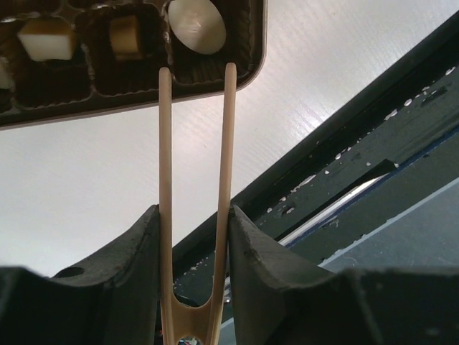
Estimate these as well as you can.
<question>With y measured downward from the top of the image, whose center has the lower y number, the dark ribbed insert near (x=57, y=83) or the glossy round cream-white chocolate near (x=196, y=24)?</question>
<answer>the glossy round cream-white chocolate</answer>
<question>Dragging a cursor across the photo from the right edge to the left edge, which would it pass first, the glossy round cream-white chocolate near (x=196, y=24) or the cream block near (x=44, y=39)?</question>
<answer>the glossy round cream-white chocolate</answer>
<question>If the picture stays fixed, which way must the frame move to put the dark ribbed insert near (x=57, y=83) in the centre, left or right?</question>
<answer>left</answer>
<question>If the robot shifts sideways to the camera's left, does it go away from or toward the dark ribbed insert near (x=57, y=83)?</question>
<answer>toward</answer>
<question>The tan tin near (x=107, y=109) sits toward which compass direction, east or west, if this photo was taken with the camera level and looking north?</question>
<answer>west</answer>
<question>Sweeping across the image from its right edge, which of the cream block near (x=44, y=39) or the glossy round cream-white chocolate near (x=196, y=24) would the gripper draw level with first?</question>
<answer>the glossy round cream-white chocolate</answer>
